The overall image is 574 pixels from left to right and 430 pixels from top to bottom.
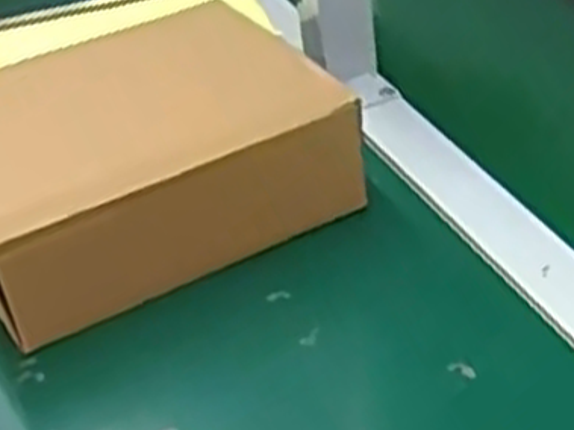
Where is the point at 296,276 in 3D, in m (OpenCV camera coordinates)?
(0.005, 0.032, 0.593)

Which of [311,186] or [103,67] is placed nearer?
[311,186]

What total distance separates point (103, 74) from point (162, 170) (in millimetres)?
159

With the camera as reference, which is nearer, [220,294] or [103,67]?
[220,294]

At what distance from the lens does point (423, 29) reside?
1289 millimetres

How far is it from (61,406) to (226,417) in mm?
79

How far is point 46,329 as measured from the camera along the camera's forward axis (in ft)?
1.91

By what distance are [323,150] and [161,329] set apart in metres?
0.12

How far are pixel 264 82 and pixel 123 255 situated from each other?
0.15 m

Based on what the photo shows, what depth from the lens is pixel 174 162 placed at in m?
0.57

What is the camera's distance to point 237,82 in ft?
2.21

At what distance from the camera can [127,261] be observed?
1.905 ft

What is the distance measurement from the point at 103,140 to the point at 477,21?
67.7 centimetres

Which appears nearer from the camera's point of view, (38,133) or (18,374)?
(18,374)

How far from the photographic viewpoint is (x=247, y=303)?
1.935ft

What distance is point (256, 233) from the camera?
2.002 ft

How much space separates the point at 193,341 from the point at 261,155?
0.329 ft

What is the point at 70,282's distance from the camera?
571 millimetres

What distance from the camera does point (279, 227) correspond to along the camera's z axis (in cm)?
61.3

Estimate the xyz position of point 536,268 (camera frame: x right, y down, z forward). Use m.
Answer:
(0.126, 0.027, 0.572)

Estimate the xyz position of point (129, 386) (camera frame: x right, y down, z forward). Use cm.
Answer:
(-7.6, 8.4, 56.1)
